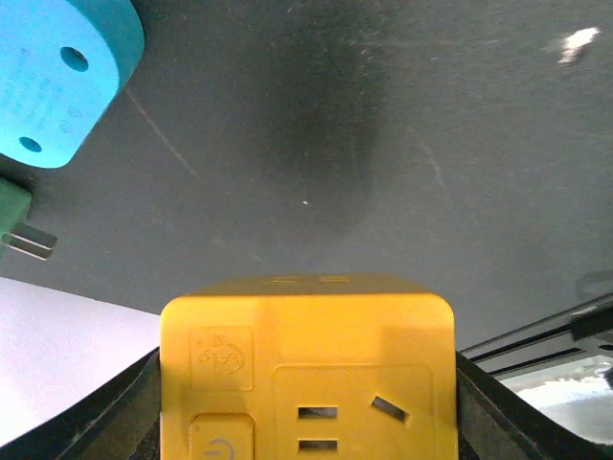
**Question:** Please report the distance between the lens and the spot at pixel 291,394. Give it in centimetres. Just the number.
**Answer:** 7.2

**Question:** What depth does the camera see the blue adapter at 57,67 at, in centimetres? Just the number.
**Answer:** 8.6

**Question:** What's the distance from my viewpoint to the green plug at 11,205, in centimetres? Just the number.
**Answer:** 14.8

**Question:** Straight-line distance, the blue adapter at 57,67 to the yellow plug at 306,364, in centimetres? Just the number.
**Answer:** 8.7

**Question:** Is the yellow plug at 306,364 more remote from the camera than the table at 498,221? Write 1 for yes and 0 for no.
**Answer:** 0

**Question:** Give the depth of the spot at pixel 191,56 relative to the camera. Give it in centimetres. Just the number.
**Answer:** 9.7

